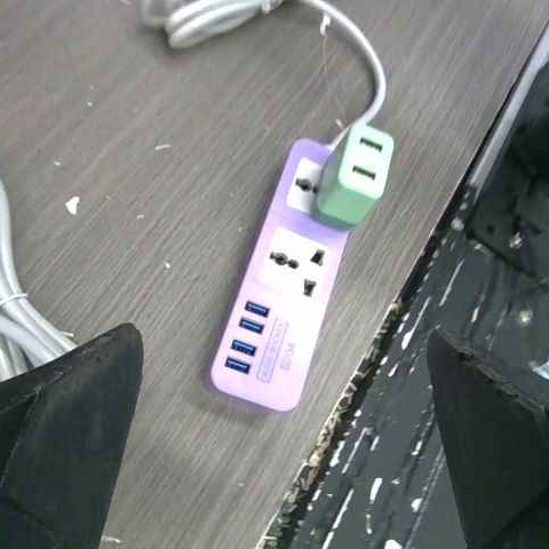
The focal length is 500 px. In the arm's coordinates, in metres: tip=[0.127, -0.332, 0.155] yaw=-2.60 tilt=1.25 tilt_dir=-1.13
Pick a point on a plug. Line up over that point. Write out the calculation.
Plug: at (350, 191)
Going straight down, the gripper lands at: (224, 386)
Error right in the picture ≈ 0.050 m
Error up in the picture ≈ 0.091 m
Picture right, in the arm's axes = (cos(yaw), sin(yaw)) = (cos(-2.60), sin(-2.60)) = (-0.857, -0.516)
Picture up, in the arm's axes = (-sin(yaw), cos(yaw)) = (0.516, -0.857)
Move = error right · picture right + error up · picture up = 0.050 · (-0.857, -0.516) + 0.091 · (0.516, -0.857) = (0.004, -0.104) m
Goal = tip + move = (0.127, -0.332) + (0.004, -0.104) = (0.131, -0.436) m
Length of the move = √(0.004² + (-0.104)²) = 0.104 m
Lined up to begin with (within 0.02 m)? 0.104 ≥ 0.02, so no
